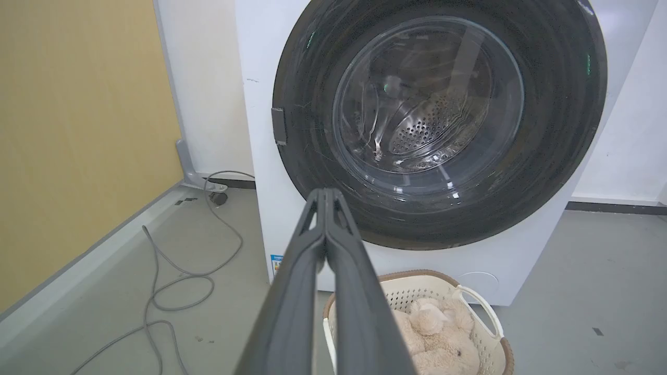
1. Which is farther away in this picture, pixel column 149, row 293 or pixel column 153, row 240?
pixel column 153, row 240
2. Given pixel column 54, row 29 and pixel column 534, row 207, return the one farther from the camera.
pixel column 54, row 29
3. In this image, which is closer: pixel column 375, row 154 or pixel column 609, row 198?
pixel column 375, row 154
